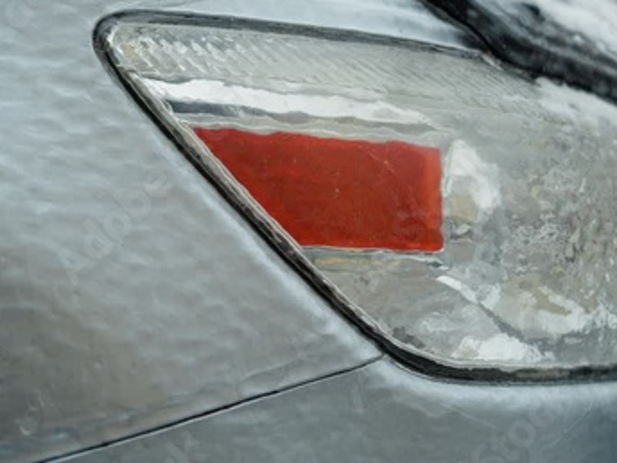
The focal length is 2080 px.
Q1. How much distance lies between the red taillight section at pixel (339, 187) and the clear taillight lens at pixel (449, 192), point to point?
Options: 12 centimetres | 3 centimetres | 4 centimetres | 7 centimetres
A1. 7 centimetres

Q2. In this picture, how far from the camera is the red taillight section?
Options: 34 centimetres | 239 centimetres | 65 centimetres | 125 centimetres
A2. 125 centimetres

